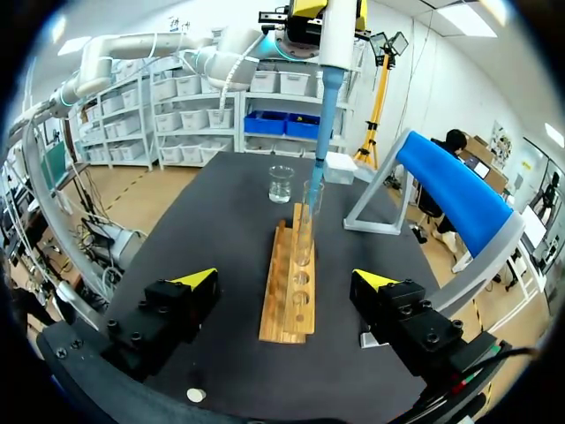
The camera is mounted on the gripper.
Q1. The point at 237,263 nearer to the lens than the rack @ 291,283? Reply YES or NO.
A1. NO

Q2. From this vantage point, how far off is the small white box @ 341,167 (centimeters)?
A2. 59.0

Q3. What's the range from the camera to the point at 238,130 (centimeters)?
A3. 182.2

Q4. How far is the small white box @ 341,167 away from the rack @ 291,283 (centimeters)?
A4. 46.5

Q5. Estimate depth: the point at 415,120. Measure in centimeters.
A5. 197.3

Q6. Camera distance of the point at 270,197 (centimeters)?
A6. 50.6

